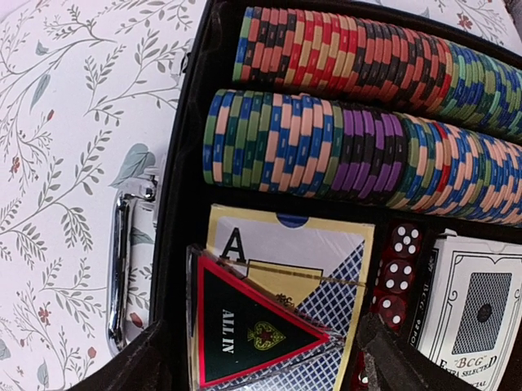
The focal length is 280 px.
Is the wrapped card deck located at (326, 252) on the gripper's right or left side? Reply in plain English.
I'd say right.
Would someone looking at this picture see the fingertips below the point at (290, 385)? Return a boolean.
False.
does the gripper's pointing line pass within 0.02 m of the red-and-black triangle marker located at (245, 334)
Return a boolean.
true
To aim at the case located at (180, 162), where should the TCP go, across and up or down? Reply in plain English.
The offset is 0.032 m left and 0.055 m up.
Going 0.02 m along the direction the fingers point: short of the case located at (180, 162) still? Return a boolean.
true
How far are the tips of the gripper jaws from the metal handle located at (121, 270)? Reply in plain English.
It measures 0.088 m.
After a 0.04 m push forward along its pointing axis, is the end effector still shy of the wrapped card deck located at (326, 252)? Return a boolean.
false
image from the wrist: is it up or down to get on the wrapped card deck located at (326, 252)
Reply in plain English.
It has to go up to point at the wrapped card deck located at (326, 252).
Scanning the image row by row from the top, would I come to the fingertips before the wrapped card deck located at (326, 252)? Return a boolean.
False.
